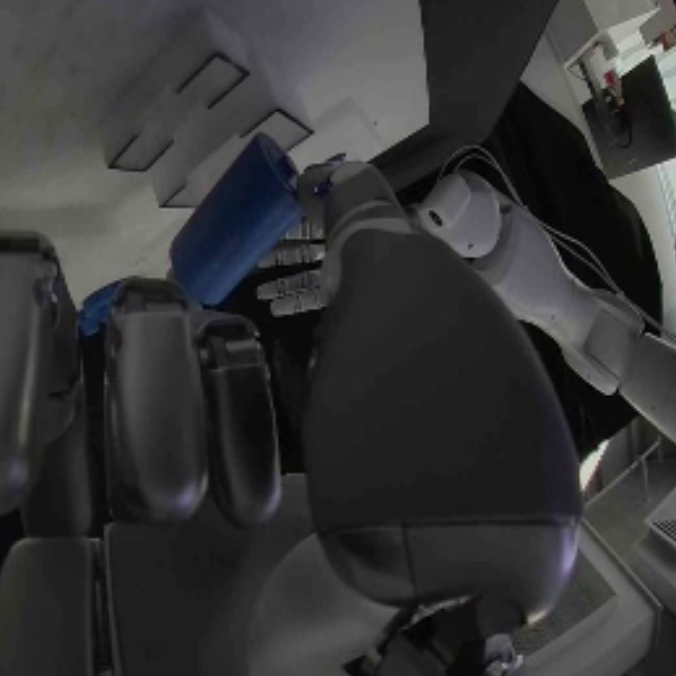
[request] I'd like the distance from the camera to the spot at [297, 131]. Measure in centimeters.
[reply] 14.0 centimeters
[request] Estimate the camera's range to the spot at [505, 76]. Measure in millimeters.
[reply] 293 millimeters
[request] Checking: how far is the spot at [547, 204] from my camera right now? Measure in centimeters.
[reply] 112.6 centimeters
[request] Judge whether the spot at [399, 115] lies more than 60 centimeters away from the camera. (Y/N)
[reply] N
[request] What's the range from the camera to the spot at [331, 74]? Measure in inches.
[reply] 6.0 inches
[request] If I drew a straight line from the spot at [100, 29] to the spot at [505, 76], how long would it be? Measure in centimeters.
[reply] 35.8 centimeters
